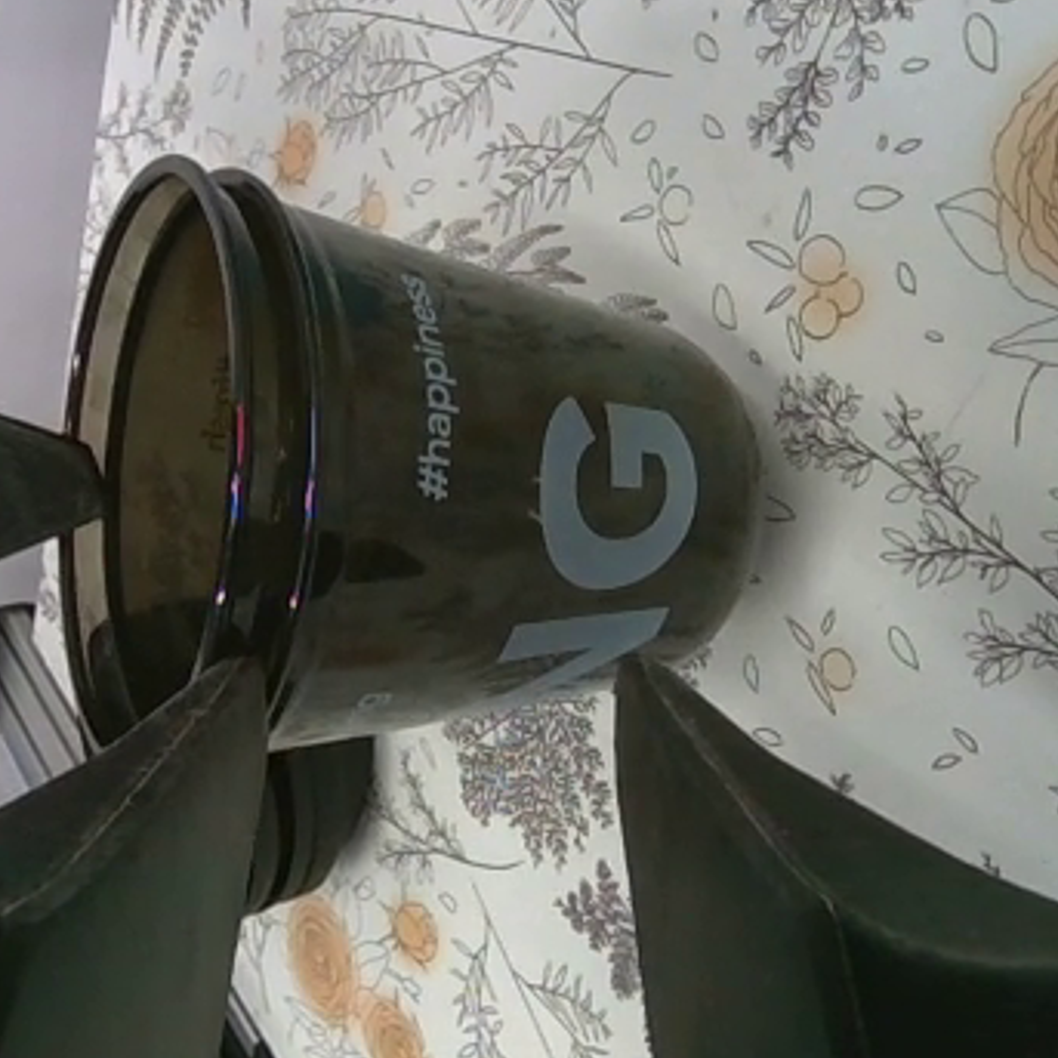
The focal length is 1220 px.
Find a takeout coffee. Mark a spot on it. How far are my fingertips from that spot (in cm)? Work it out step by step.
Where the fingertips would meet: pixel (437, 688), depth ≈ 14.9 cm
Takeout coffee: pixel (417, 479), depth ≈ 14.8 cm
Forward = object depth - fingertip depth = 14.8 - 14.9 = -0.1 cm
Right of the fingertips ≈ -0.2 cm
Down from the fingertips ≈ -2.5 cm
Total distance = √(forward² + right² + down²) = √((-0.1)² + (-0.2)² + (-2.5)²) = 2.5 cm
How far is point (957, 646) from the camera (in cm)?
19.7
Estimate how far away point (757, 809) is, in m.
0.095
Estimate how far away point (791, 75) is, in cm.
21.4
